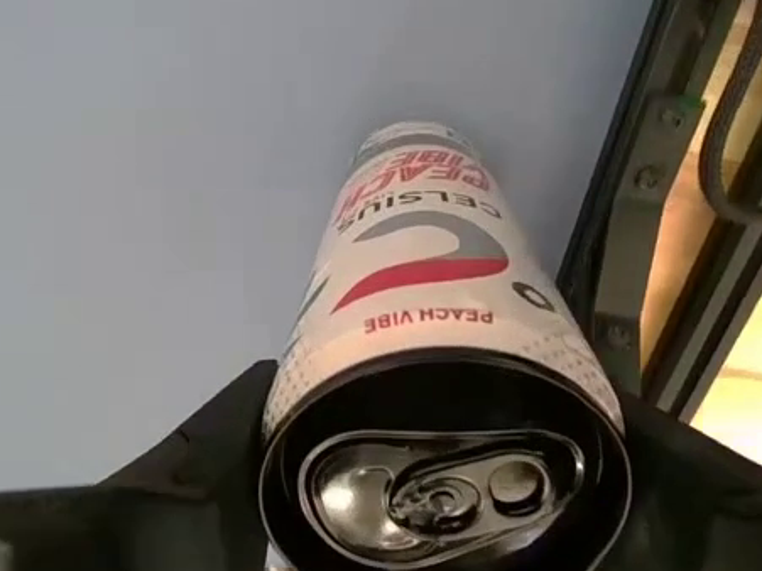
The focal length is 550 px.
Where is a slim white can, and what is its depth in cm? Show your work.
Position in the image: (419, 321)
Endpoints: (279, 364), (600, 364)
Apparent size = 600 - 279 = 321 px
Physical size: about 4.8 cm
Depth = focal length * physical size / apparent size = 550 * 4.8 / 321 = 8.2 cm
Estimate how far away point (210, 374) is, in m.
0.250
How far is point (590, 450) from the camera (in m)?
0.075
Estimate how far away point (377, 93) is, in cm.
18.3
